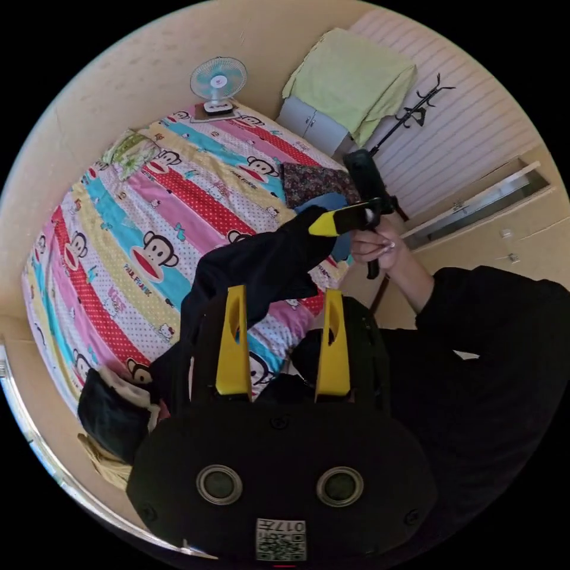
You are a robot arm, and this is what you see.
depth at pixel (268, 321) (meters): 0.537
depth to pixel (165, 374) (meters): 0.412
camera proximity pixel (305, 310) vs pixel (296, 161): pixel (305, 310)
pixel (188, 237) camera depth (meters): 0.519
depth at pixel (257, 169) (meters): 0.660
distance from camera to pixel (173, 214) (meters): 0.511
